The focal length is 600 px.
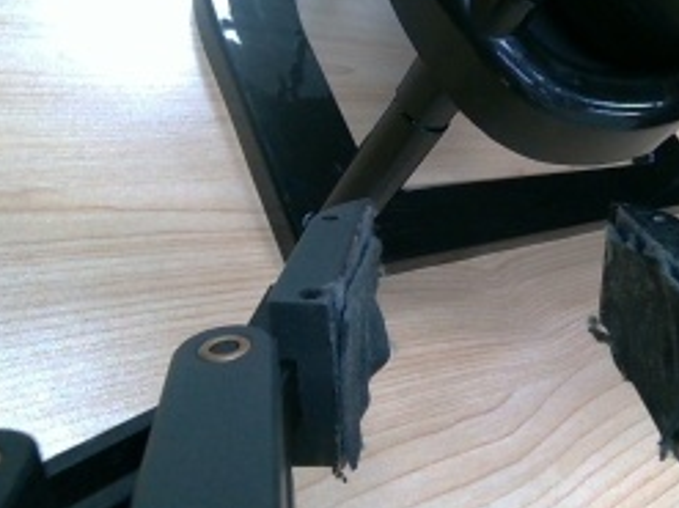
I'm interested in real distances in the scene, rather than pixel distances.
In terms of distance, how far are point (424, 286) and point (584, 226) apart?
97 mm

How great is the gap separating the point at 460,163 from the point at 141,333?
0.15 metres

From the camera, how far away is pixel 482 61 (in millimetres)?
124

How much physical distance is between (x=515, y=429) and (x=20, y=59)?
0.20m

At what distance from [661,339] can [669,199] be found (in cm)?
26.3

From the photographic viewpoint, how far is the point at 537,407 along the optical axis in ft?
0.69

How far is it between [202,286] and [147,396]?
36 mm

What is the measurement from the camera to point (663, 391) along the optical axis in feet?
0.27

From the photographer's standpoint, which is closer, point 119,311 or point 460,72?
point 460,72

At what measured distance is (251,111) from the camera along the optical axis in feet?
0.71

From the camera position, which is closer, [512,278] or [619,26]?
[619,26]

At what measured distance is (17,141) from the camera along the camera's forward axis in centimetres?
18.9

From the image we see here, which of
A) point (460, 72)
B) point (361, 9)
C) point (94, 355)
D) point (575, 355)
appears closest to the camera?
point (460, 72)

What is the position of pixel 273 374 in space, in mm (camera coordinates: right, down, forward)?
(-7, 14, 70)

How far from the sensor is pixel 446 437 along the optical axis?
7.58 inches

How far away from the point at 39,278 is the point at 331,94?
121 millimetres

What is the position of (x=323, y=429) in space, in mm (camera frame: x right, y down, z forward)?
(-2, 23, 81)

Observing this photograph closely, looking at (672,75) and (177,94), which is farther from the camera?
(177,94)

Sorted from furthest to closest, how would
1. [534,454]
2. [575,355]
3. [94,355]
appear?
[575,355] → [534,454] → [94,355]

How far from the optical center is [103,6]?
0.746 ft

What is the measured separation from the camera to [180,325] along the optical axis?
7.05 inches

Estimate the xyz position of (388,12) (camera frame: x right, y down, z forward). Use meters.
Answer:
(0.025, -0.123, 0.300)

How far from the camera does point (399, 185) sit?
0.547 ft
